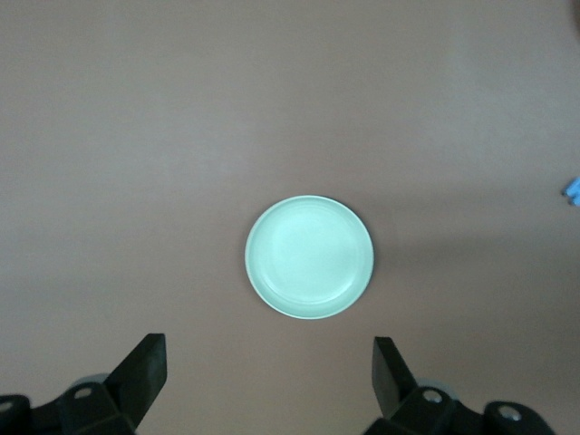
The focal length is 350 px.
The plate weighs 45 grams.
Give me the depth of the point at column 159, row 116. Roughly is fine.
It's 22 inches away.

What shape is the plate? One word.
Round

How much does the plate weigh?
The plate weighs 45 grams.

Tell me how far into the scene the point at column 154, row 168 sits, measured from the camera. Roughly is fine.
Somewhere near 22 inches.

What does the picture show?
A mint green plate lies on a plain greyish-beige surface, with two black gripper fingers at the bottom and a bit of a blue object at the right edge.

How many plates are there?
Just one.

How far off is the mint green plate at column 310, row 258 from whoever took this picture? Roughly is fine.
Around 23 inches.

